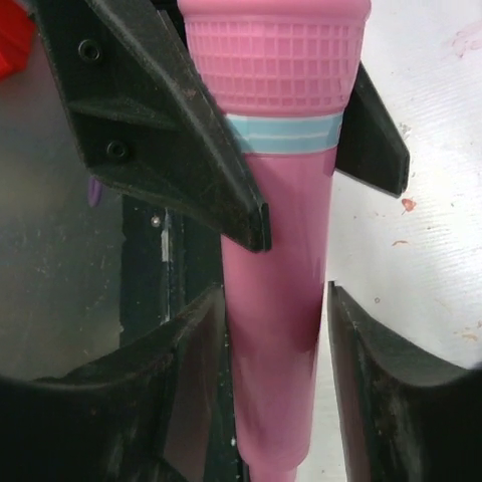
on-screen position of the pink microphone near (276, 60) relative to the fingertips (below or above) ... above
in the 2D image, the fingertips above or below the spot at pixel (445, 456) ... above
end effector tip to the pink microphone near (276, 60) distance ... 89 millimeters
